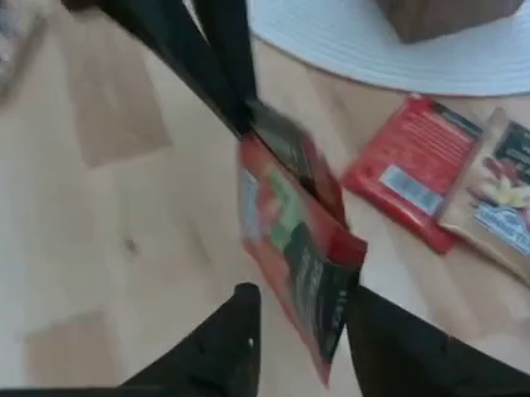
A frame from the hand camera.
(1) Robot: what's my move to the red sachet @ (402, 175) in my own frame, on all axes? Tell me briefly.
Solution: Should be 6 centimetres to the right, 1 centimetre up and 11 centimetres forward.
